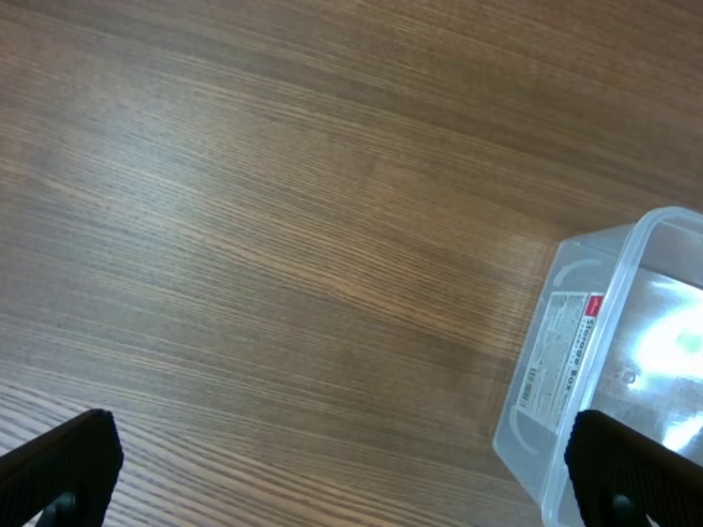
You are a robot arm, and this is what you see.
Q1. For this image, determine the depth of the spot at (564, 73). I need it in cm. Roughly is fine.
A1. approx. 34 centimeters

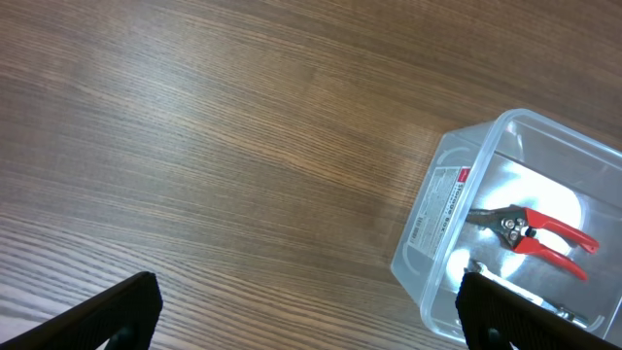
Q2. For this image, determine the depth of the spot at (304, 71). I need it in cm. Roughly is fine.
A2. approx. 31 centimeters

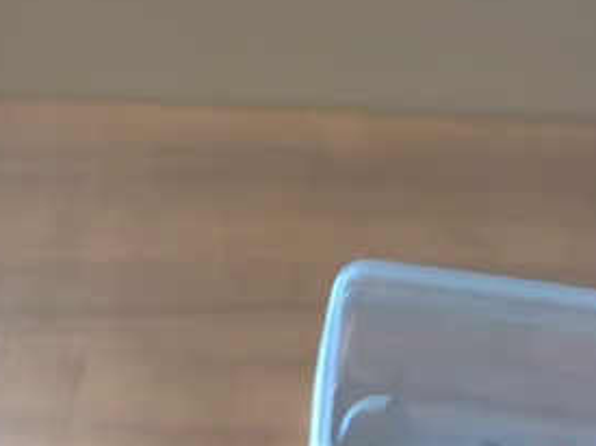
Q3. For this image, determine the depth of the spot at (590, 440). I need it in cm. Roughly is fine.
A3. approx. 43 centimeters

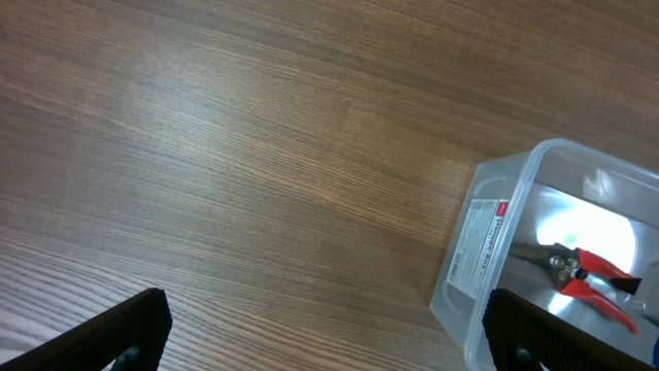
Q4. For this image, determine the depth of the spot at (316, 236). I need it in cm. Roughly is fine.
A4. approx. 32 centimeters

